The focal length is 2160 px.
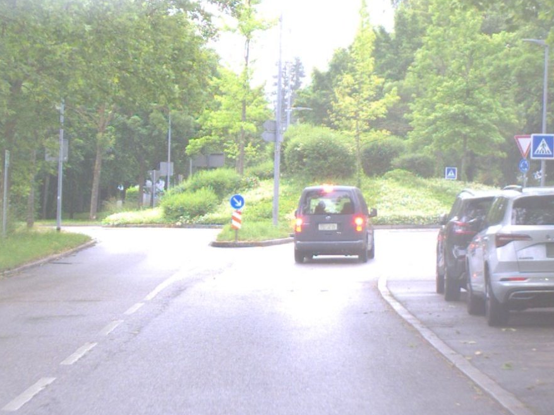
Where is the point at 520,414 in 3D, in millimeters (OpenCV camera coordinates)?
(1683, 1420, 15002)

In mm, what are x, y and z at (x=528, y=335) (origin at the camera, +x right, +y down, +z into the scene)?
(2620, 1331, 22621)

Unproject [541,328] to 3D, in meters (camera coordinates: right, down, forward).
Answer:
(2.92, 1.33, 23.91)

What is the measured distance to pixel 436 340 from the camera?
22322mm

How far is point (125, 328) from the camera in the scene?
24629 mm

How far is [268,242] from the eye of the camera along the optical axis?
61.2 metres

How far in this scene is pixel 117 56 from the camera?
5417 centimetres

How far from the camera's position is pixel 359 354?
67.1 feet

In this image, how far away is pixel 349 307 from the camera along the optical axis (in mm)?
28775

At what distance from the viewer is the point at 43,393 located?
55.0 feet

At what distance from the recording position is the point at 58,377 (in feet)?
59.0

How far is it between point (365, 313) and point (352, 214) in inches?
935

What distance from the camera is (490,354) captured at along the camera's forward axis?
1979 cm
